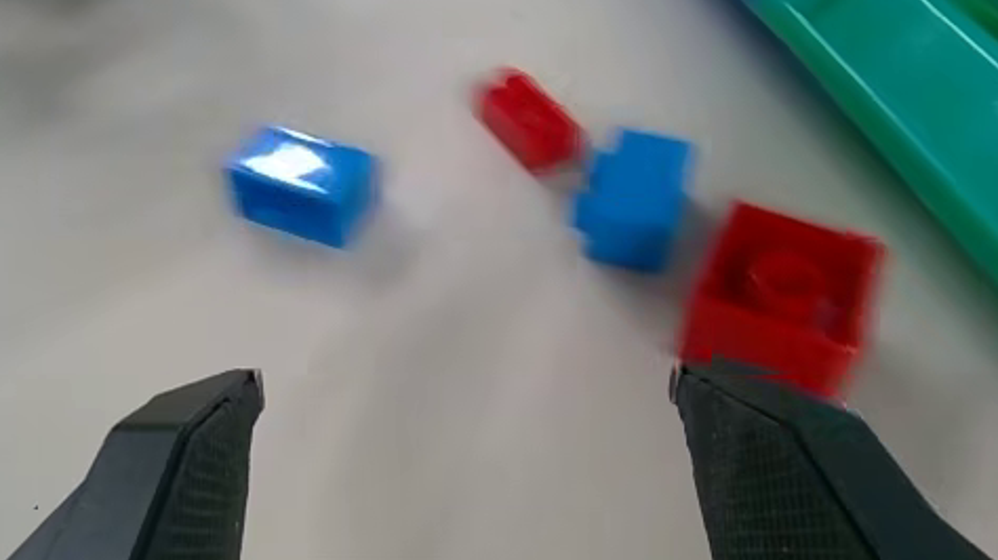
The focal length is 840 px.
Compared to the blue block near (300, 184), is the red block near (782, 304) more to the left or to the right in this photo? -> right
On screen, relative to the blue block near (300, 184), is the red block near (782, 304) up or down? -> down
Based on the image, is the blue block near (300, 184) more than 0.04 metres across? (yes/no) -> no
